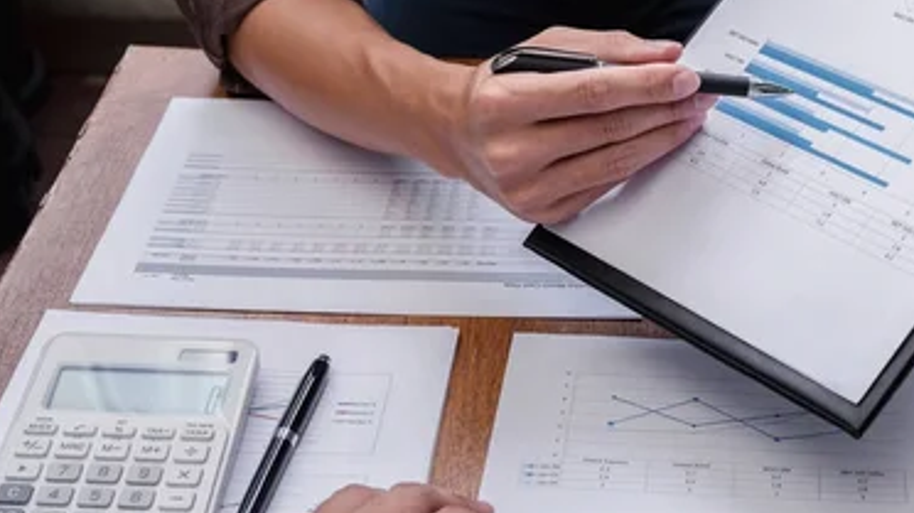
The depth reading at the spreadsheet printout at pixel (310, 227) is 1220 millimetres.
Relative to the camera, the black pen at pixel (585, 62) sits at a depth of 1137 millimetres.
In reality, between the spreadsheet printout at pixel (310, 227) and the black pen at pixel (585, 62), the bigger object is the spreadsheet printout.
